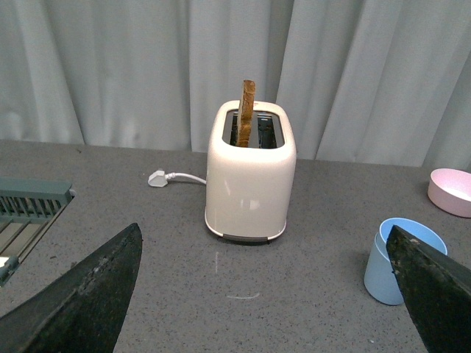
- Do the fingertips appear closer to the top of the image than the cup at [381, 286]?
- Yes
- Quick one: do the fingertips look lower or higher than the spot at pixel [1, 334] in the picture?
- Higher
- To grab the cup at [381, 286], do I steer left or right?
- Right
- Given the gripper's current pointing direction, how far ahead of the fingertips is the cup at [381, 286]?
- 18.6 centimetres
